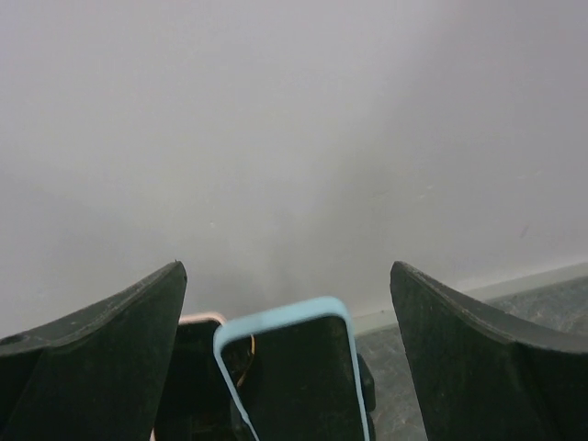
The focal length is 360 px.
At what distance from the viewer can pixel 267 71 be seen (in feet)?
0.92

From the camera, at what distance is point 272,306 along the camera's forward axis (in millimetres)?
452

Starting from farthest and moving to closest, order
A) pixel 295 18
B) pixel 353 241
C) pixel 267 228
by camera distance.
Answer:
pixel 353 241 > pixel 267 228 > pixel 295 18

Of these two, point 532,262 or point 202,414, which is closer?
point 202,414

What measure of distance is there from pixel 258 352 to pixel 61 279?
0.925 feet

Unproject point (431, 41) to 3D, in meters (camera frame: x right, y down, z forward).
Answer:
(0.113, -0.147, 0.291)

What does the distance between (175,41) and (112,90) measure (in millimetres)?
61

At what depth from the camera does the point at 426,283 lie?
0.380ft

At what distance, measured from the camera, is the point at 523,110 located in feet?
1.14

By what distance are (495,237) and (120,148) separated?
43.7 cm

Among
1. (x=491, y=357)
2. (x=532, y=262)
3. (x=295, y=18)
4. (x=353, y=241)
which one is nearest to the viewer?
(x=491, y=357)

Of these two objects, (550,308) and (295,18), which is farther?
(550,308)

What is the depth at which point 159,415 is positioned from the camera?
289mm

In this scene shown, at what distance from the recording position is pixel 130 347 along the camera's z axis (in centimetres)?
9.9

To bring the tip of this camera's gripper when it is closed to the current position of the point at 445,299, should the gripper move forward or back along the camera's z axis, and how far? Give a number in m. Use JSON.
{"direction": "back", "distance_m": 0.048}

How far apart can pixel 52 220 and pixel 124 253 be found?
7.0 cm

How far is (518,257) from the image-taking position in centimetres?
48.6

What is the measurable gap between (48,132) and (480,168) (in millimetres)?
406

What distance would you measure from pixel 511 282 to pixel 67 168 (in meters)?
0.55

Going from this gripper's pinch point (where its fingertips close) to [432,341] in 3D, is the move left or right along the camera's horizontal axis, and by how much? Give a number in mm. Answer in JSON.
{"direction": "right", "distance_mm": 44}

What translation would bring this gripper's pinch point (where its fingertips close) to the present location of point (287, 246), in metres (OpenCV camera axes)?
(-0.004, 0.007, 0.248)

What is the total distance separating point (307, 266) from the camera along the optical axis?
1.381 feet

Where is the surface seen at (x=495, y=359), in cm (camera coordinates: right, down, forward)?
(4.2, 2.9, 7.4)

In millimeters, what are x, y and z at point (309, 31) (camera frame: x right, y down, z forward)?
(13, -143, 270)

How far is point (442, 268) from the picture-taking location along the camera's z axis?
0.47 meters

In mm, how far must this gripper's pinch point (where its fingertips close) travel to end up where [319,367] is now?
87

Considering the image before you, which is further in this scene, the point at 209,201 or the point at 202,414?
the point at 209,201
